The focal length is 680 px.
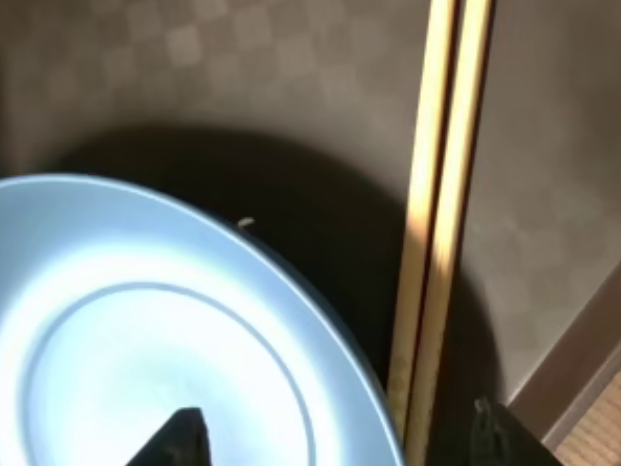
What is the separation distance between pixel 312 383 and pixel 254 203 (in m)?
0.062

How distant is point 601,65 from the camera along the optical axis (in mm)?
190

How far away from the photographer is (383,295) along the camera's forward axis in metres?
0.220

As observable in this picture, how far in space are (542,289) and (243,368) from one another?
0.104 metres

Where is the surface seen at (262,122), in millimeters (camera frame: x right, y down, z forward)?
(-15, -36, 224)

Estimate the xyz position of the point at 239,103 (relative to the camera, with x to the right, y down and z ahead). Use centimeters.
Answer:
(-2.3, -4.3, 22.5)

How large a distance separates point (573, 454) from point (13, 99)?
228 mm

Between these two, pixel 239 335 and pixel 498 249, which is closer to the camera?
pixel 498 249

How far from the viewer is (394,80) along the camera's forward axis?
0.685 feet

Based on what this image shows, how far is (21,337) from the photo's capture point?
25.6 centimetres

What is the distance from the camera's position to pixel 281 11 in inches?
8.52

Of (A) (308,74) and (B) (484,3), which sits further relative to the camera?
(A) (308,74)

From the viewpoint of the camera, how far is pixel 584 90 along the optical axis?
192 mm

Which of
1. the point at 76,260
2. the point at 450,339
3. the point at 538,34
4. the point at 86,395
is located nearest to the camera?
the point at 538,34

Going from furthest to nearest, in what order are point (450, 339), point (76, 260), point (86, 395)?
1. point (86, 395)
2. point (76, 260)
3. point (450, 339)

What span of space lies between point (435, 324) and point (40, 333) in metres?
0.145

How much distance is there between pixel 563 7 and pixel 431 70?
0.042 metres

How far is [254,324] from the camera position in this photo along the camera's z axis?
23.0 cm

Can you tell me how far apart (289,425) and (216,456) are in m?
0.032

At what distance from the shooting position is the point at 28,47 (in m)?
0.246

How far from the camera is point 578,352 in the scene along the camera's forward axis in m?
0.203

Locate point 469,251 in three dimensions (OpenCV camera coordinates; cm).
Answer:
(5.0, 0.6, 21.0)

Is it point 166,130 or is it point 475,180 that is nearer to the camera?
point 475,180
